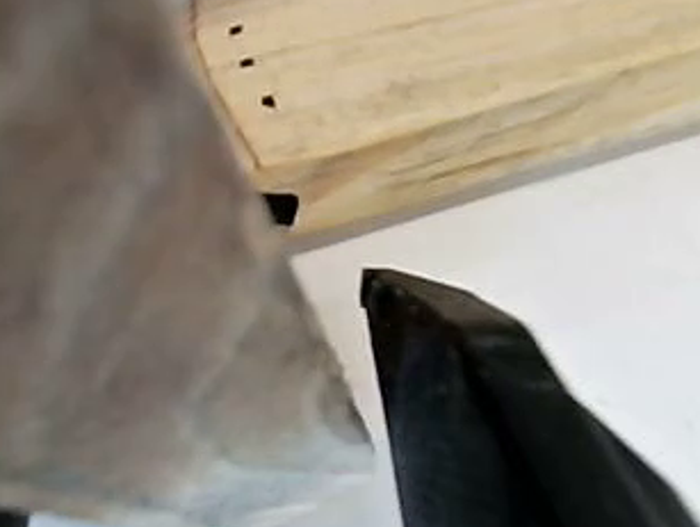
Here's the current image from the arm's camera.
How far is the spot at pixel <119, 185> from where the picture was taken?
The depth is 6.0 cm.
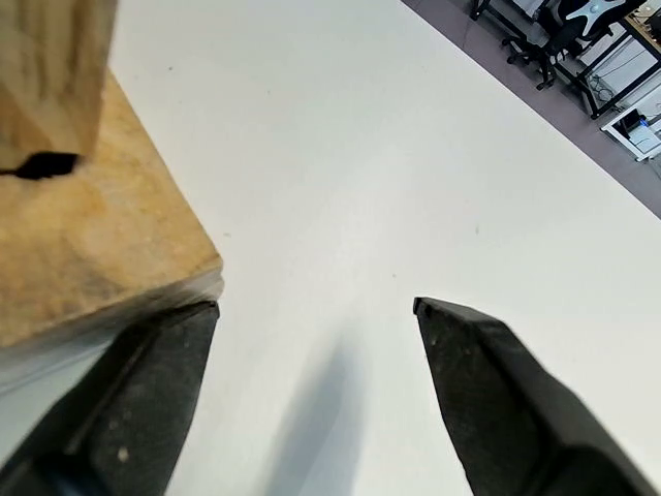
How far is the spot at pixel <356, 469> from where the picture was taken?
The depth is 10.1 cm.
